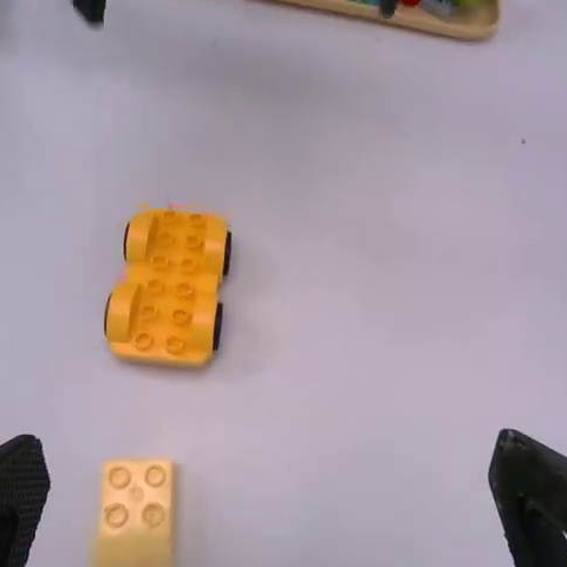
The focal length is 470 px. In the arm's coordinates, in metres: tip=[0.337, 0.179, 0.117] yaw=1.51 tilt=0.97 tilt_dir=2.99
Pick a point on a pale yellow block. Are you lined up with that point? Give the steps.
Pale yellow block: pixel (135, 538)
Spot straight below the gripper: (230, 510)
Offset right in the image ≈ -0.042 m
Offset up in the image ≈ -0.013 m
Image right, in the arm's axes = (cos(yaw), sin(yaw)) = (cos(1.51), sin(1.51)) = (0.061, 0.998)
Image up, in the arm's axes = (-sin(yaw), cos(yaw)) = (-0.998, 0.061)
Move = offset right × image right + offset up × image up = -0.042 × (0.061, 0.998) + (-0.013) × (-0.998, 0.061) = (0.010, -0.043) m
Target = tip + move = (0.337, 0.179) + (0.010, -0.043) = (0.347, 0.136) m
Distance to move = √(0.010² + (-0.043)²) = 0.044 m
Lined up (within 0.02 m)? 0.044 ≥ 0.02, so no
